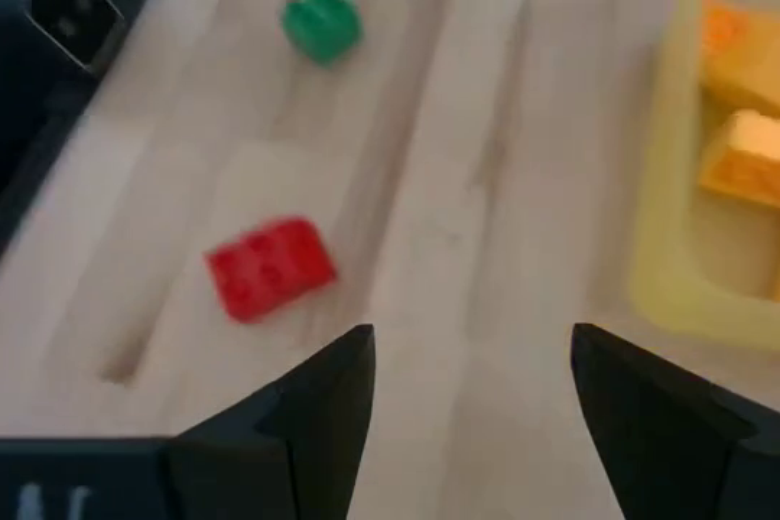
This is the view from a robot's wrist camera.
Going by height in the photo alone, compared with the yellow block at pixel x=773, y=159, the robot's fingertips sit lower.
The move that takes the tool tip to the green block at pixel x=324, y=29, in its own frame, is 0.064 meters left, 0.085 meters up and 0.171 meters forward.
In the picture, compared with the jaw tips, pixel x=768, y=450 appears lower.
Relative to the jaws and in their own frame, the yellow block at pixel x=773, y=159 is 0.126 meters right, 0.030 meters up and 0.089 meters forward.
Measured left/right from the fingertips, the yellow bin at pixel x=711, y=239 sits 0.116 meters right.
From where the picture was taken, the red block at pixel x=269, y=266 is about 0.194 meters away.
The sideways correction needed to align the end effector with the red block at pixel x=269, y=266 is 0.076 meters left.
